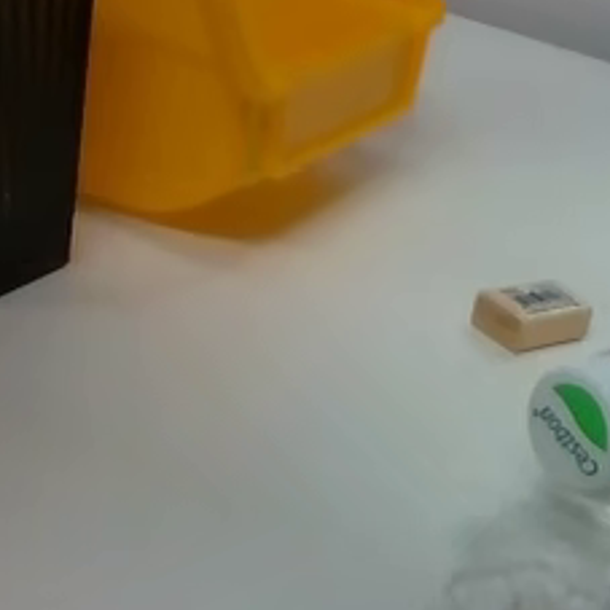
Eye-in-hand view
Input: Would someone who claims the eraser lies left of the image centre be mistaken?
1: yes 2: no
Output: 1: yes
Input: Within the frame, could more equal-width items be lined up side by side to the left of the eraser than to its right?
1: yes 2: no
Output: 1: yes
